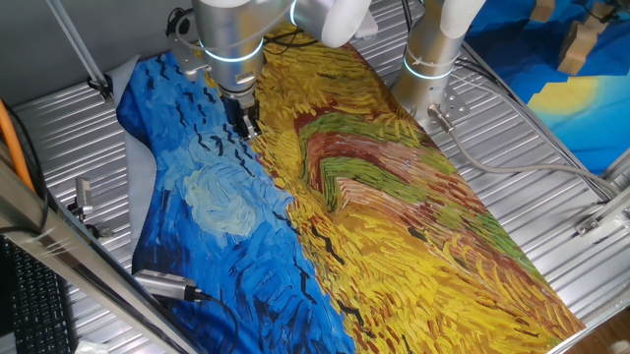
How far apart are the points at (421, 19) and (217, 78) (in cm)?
51.1
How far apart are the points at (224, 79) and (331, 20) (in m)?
0.207
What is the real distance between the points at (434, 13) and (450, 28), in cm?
4.6
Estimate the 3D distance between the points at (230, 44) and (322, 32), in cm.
13.6
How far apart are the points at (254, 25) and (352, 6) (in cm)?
14.4
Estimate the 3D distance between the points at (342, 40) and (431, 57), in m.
0.433
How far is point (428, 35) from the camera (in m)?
1.007
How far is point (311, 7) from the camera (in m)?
0.656
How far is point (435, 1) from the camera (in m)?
0.925
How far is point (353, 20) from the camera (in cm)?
66.9
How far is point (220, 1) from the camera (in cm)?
59.4
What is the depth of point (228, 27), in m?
0.637
